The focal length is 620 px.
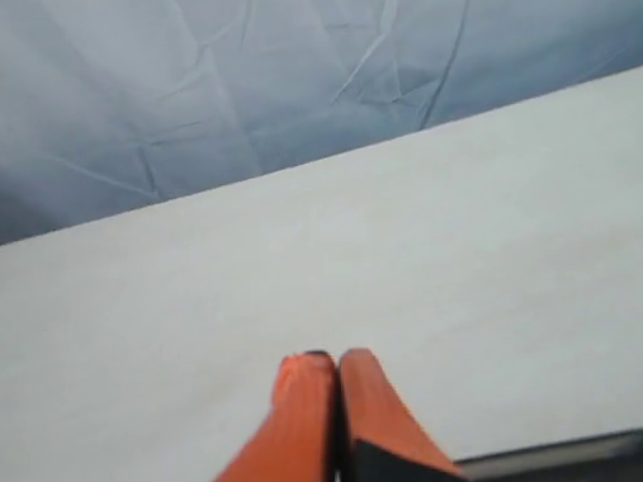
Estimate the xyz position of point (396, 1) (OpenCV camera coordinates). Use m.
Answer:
(0.063, -0.200, 0.521)

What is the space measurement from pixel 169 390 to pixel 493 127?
0.332 meters

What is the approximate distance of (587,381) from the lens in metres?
0.365

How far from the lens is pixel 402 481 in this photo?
0.243ft

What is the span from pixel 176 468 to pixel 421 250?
21.9cm

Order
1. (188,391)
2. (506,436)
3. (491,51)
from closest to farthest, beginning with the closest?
(506,436) → (188,391) → (491,51)

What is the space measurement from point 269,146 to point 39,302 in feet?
0.815

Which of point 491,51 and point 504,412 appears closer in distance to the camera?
point 504,412

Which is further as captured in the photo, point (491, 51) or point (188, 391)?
point (491, 51)

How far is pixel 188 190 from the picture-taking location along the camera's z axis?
0.645m

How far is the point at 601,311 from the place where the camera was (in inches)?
15.46

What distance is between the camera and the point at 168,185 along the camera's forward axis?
0.640m

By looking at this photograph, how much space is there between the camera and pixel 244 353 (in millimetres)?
427

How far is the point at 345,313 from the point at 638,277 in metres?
0.191

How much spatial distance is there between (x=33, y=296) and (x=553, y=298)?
1.290ft

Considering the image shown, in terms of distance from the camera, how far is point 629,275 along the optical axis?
0.405m

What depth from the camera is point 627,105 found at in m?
0.508

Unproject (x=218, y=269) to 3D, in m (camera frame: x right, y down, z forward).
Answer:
(-0.079, 0.022, 0.484)

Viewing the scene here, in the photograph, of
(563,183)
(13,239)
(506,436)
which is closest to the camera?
(506,436)

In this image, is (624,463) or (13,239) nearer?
(624,463)

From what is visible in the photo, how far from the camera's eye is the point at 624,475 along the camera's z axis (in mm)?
286

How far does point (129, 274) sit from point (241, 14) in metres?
0.230

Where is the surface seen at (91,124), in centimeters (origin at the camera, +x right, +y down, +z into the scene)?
(-21.1, -10.7, 57.8)
